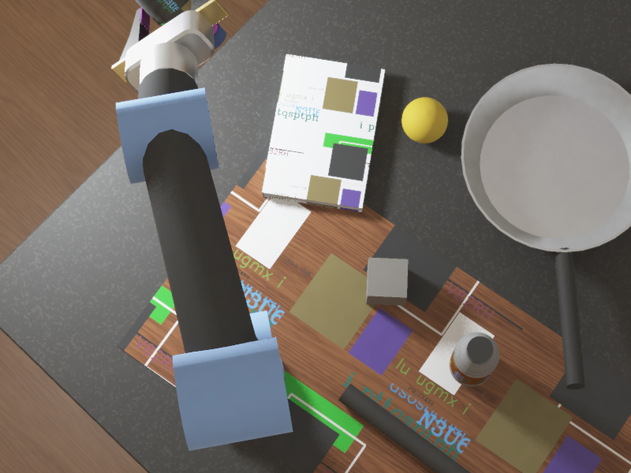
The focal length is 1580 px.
Query: Before the grasp: does the ball fit within a 2.4 centimetres grip aperture?
Result: nope
Query: From this photo, how wide is the block? Round it. Spell it out.
Result: five centimetres
Query: What's the distance from my viewpoint to the pan? Round it. Spell it out.
Result: one hundred ninety-six centimetres
